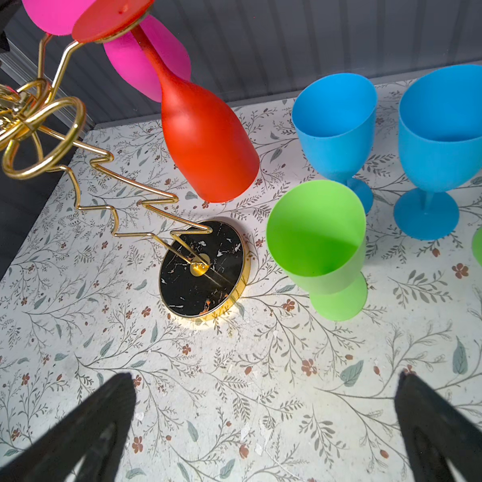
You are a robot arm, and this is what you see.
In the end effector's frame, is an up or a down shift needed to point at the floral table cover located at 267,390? down
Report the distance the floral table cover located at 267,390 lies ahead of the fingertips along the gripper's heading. 155 millimeters
